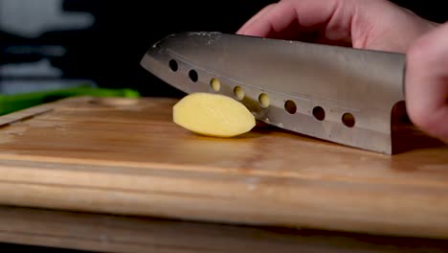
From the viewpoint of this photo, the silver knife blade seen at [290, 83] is 53.0 centimetres away.
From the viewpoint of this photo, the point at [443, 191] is 43.3 centimetres away.
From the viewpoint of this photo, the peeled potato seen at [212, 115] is 52.8 centimetres away.
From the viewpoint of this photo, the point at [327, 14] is 60.3 centimetres away.
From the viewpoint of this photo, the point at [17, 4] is 75.8 centimetres away.
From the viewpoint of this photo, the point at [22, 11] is 75.6 centimetres away.
